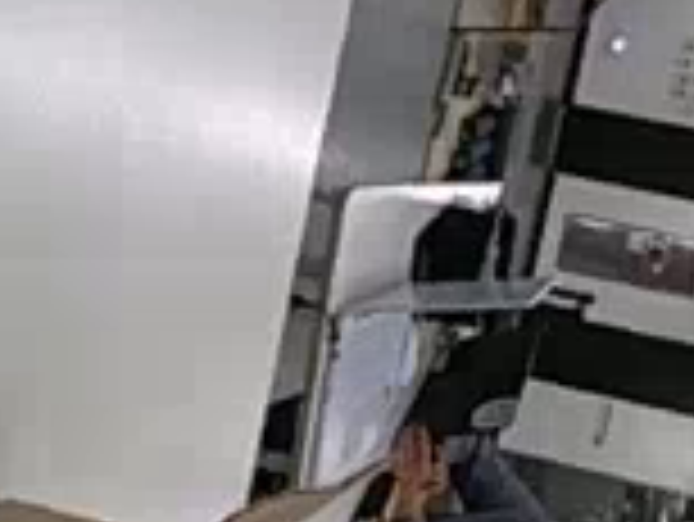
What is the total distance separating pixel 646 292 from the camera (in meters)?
10.325

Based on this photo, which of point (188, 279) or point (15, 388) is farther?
point (188, 279)

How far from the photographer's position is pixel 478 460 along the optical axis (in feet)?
7.178

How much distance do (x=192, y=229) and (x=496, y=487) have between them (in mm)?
1789

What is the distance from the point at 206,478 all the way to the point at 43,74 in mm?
308

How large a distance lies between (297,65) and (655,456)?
10.499 m

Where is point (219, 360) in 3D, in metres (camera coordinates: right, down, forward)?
(-0.072, 0.059, 0.594)

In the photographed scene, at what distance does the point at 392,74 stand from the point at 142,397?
3.401m

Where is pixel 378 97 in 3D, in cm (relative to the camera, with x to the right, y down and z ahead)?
(13.1, -60.5, 369.7)

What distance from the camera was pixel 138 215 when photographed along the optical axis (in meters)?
0.468

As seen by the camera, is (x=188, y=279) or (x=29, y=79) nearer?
(x=29, y=79)

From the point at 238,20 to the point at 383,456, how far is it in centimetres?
118.9

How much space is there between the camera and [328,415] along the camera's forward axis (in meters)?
1.232

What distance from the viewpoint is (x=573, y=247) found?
34.778 feet

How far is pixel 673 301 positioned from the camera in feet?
33.528

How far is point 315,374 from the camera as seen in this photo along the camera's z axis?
1.191 meters

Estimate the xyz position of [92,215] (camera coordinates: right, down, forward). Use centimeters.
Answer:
(-10.3, -1.8, 43.2)

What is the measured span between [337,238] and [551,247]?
32.101ft

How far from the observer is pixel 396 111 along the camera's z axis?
3.946 meters

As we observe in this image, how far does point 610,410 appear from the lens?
10480mm
